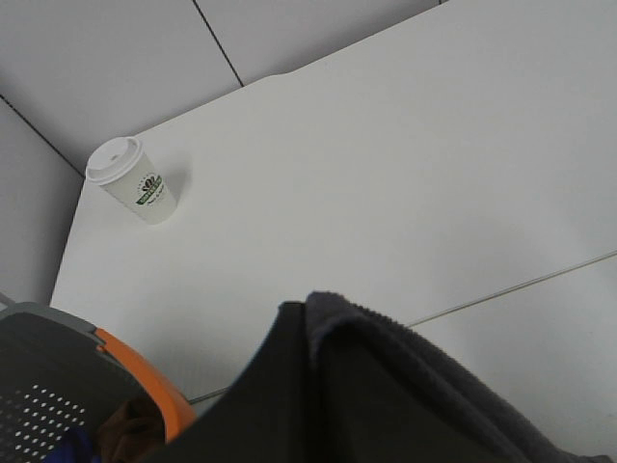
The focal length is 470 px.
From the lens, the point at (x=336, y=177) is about 26 in away.
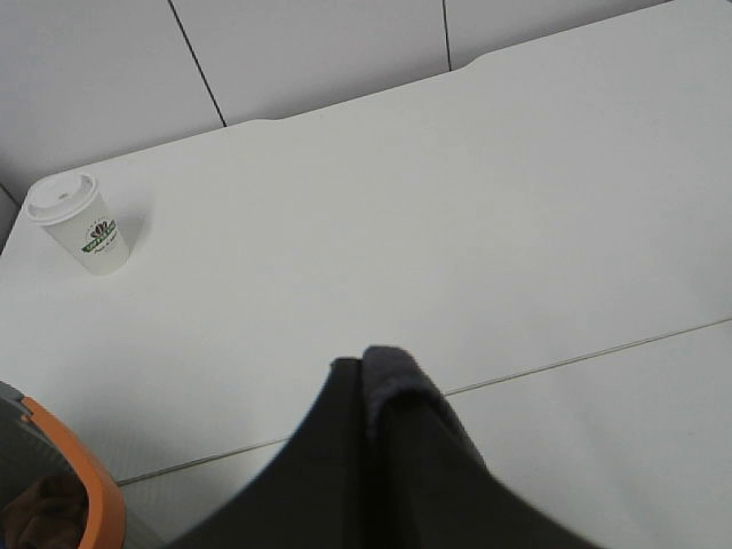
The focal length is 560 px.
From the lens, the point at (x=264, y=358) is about 24 in away.
